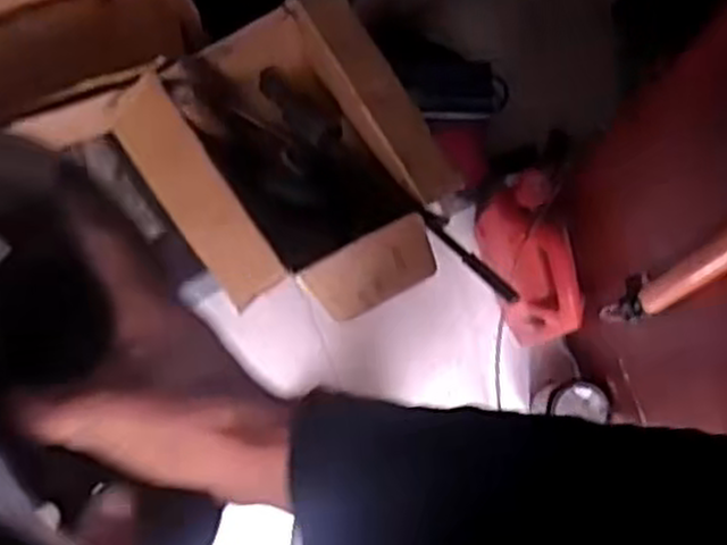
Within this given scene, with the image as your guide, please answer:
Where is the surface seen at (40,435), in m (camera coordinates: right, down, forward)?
(-0.126, 0.065, 0.363)

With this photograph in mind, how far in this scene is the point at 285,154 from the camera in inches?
50.47

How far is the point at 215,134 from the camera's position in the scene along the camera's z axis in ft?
3.923

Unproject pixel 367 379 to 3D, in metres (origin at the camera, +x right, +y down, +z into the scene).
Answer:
(0.009, 0.186, 1.525)

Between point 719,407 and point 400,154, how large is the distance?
523 millimetres

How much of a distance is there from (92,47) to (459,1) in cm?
57.8

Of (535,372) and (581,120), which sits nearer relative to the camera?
(535,372)

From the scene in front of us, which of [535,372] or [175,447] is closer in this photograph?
[175,447]

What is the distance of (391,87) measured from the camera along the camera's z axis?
123.5 cm

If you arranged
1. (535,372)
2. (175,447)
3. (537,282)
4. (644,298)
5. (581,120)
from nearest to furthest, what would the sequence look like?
1. (175,447)
2. (644,298)
3. (537,282)
4. (535,372)
5. (581,120)

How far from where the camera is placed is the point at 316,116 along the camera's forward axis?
4.367ft

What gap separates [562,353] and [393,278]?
1.504 ft

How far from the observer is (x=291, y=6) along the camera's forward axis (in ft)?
3.958

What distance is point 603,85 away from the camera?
5.619 ft

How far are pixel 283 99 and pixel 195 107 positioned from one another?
0.210 m

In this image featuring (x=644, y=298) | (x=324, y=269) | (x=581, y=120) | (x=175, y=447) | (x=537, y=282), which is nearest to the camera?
(x=175, y=447)

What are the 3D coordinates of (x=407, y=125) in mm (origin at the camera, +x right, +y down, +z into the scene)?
(63, -197, 1228)

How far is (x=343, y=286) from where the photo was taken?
3.818 ft

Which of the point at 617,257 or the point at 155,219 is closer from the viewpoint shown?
the point at 617,257

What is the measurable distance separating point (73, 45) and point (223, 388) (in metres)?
1.102

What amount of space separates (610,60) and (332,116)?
641mm

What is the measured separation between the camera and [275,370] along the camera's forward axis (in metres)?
1.472

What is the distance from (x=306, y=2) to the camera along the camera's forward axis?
1200 mm
